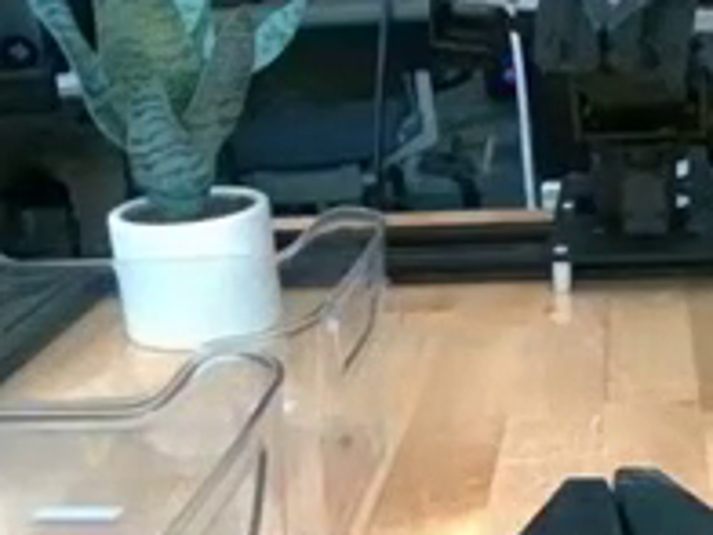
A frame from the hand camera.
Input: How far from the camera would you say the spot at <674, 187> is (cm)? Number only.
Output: 73
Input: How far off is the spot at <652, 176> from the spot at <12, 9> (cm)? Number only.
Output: 202
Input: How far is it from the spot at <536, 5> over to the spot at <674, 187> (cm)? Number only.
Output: 21
